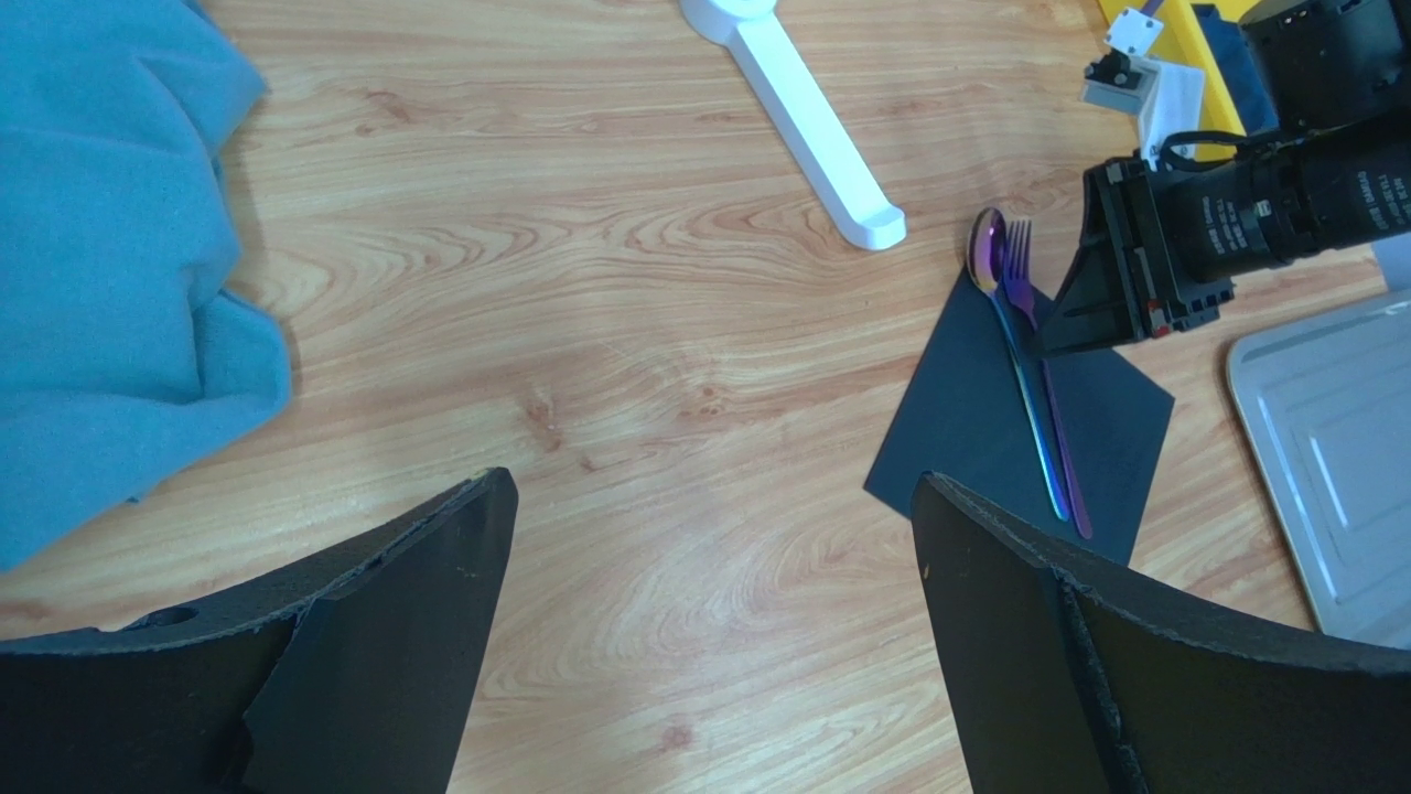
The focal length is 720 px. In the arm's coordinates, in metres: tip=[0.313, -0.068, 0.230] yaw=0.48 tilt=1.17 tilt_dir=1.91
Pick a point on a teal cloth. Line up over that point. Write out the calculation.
Teal cloth: at (144, 360)
Spot straight below the gripper: (566, 554)
Gap right in the image ≈ -0.172 m
Gap up in the image ≈ 0.065 m
Image right, in the arm's axes = (cos(yaw), sin(yaw)) = (cos(0.48), sin(0.48)) = (0.887, 0.462)
Image up, in the arm's axes = (-sin(yaw), cos(yaw)) = (-0.462, 0.887)
Move = gap right * image right + gap up * image up = -0.172 * (0.887, 0.462) + 0.065 * (-0.462, 0.887) = (-0.183, -0.022) m
Target = tip + move = (0.313, -0.068) + (-0.183, -0.022) = (0.130, -0.090) m
Distance to move = sqrt((-0.183)^2 + (-0.022)^2) = 0.184 m
Lined up before moving (within 0.02 m)? 0.184 >= 0.02, so no
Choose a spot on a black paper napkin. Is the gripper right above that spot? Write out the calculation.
Black paper napkin: at (957, 437)
Spot straight below the gripper: (566, 554)
Gap right in the image ≈ 0.238 m
Gap up in the image ≈ 0.080 m
Image right, in the arm's axes = (cos(yaw), sin(yaw)) = (cos(0.48), sin(0.48)) = (0.887, 0.462)
Image up, in the arm's axes = (-sin(yaw), cos(yaw)) = (-0.462, 0.887)
Move = gap right * image right + gap up * image up = 0.238 * (0.887, 0.462) + 0.080 * (-0.462, 0.887) = (0.174, 0.181) m
Target = tip + move = (0.313, -0.068) + (0.174, 0.181) = (0.487, 0.113) m
Distance to move = sqrt(0.174^2 + 0.181^2) = 0.251 m
Lined up (within 0.02 m)? 0.251 >= 0.02, so no
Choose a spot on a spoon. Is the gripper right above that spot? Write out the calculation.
Spoon: at (987, 233)
Spot straight below the gripper: (566, 554)
Gap right in the image ≈ 0.256 m
Gap up in the image ≈ 0.214 m
Image right, in the arm's axes = (cos(yaw), sin(yaw)) = (cos(0.48), sin(0.48)) = (0.887, 0.462)
Image up, in the arm's axes = (-sin(yaw), cos(yaw)) = (-0.462, 0.887)
Move = gap right * image right + gap up * image up = 0.256 * (0.887, 0.462) + 0.214 * (-0.462, 0.887) = (0.128, 0.308) m
Target = tip + move = (0.313, -0.068) + (0.128, 0.308) = (0.441, 0.240) m
Distance to move = sqrt(0.128^2 + 0.308^2) = 0.334 m
Lined up (within 0.02 m)? 0.334 >= 0.02, so no
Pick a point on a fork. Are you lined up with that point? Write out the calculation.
Fork: at (1016, 282)
Spot straight below the gripper: (566, 554)
Gap right in the image ≈ 0.292 m
Gap up in the image ≈ 0.193 m
Image right, in the arm's axes = (cos(yaw), sin(yaw)) = (cos(0.48), sin(0.48)) = (0.887, 0.462)
Image up, in the arm's axes = (-sin(yaw), cos(yaw)) = (-0.462, 0.887)
Move = gap right * image right + gap up * image up = 0.292 * (0.887, 0.462) + 0.193 * (-0.462, 0.887) = (0.170, 0.306) m
Target = tip + move = (0.313, -0.068) + (0.170, 0.306) = (0.483, 0.238) m
Distance to move = sqrt(0.170^2 + 0.306^2) = 0.350 m
Lined up (within 0.02 m)? 0.350 >= 0.02, so no
